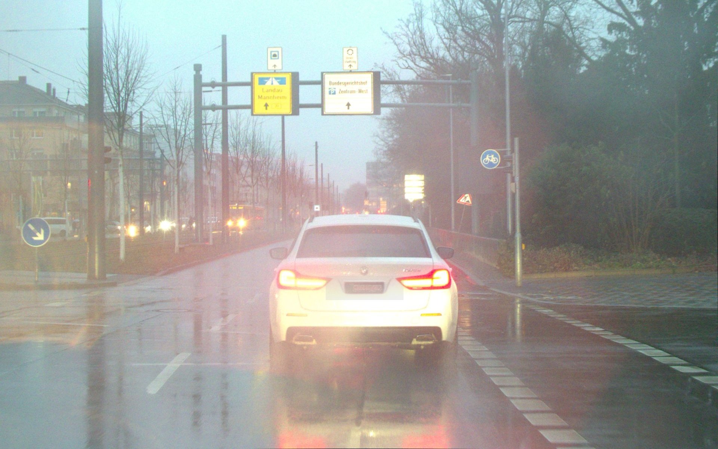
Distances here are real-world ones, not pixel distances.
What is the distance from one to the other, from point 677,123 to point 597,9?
7.68 metres

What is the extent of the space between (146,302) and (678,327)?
1501 cm

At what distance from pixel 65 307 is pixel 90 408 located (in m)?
2.12

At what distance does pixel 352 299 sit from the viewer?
450 inches

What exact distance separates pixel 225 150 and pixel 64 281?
24.7m

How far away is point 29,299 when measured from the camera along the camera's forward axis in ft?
86.2

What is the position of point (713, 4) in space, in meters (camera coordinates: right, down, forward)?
(12.08, -7.25, 43.41)

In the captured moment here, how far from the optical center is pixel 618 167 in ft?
115

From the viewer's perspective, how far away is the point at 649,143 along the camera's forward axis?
40.6 meters

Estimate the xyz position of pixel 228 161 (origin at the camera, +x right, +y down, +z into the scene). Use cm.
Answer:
(-508, -230, 5070)

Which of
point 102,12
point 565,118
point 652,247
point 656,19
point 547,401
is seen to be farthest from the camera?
point 656,19

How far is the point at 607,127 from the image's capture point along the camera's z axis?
40.4 metres

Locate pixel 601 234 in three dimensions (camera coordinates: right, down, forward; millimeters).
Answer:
(6773, 400, 35488)

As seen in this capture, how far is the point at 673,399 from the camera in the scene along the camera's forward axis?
4408cm

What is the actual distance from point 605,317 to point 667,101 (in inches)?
300

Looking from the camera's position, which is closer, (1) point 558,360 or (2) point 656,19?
(1) point 558,360

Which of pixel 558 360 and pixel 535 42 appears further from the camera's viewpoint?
pixel 535 42

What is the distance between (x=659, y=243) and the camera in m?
37.1

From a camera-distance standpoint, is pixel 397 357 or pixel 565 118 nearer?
pixel 397 357

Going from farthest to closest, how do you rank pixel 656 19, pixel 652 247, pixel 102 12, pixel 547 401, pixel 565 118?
1. pixel 656 19
2. pixel 565 118
3. pixel 652 247
4. pixel 102 12
5. pixel 547 401

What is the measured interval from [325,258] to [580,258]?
22.2m

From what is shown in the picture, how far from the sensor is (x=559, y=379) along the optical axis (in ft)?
37.1

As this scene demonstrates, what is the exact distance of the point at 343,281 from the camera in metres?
11.3
